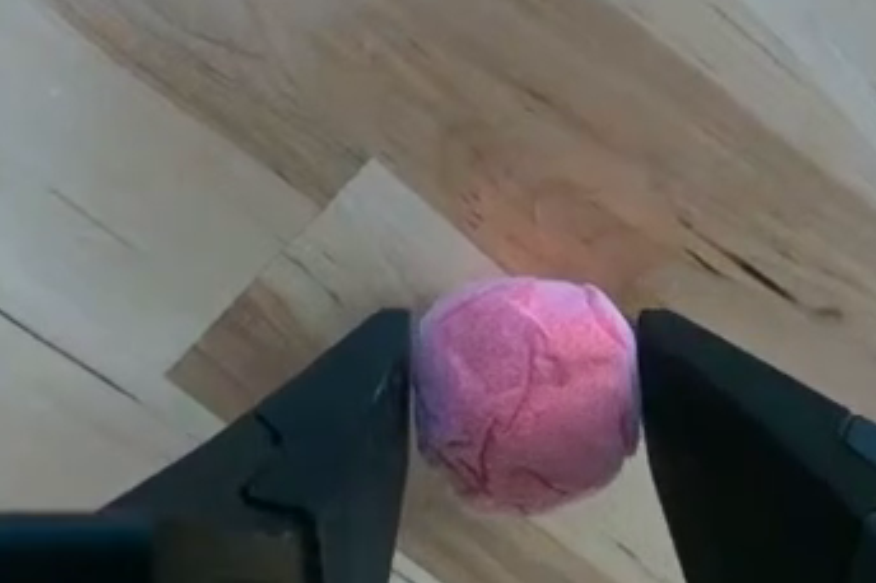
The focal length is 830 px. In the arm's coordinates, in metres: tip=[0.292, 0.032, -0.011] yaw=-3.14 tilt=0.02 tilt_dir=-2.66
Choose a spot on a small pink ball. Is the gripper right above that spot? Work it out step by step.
Small pink ball: at (525, 390)
Going straight down, the gripper lands at: (541, 353)
Gap right in the image ≈ -0.003 m
Gap up in the image ≈ 0.004 m
Image right, in the arm's axes = (cos(yaw), sin(yaw)) = (cos(-3.14), sin(-3.14)) = (-1.000, -0.002)
Image up, in the arm's axes = (-sin(yaw), cos(yaw)) = (0.002, -1.000)
Move = gap right · image right + gap up · image up = -0.003 · (-1.000, -0.002) + 0.004 · (0.002, -1.000) = (0.003, -0.004) m
Target = tip + move = (0.292, 0.032) + (0.003, -0.004) = (0.295, 0.028) m
Distance to move = √(0.003² + (-0.004)²) = 0.005 m
Lined up (within 0.02 m)? 0.005 < 0.02, so yes
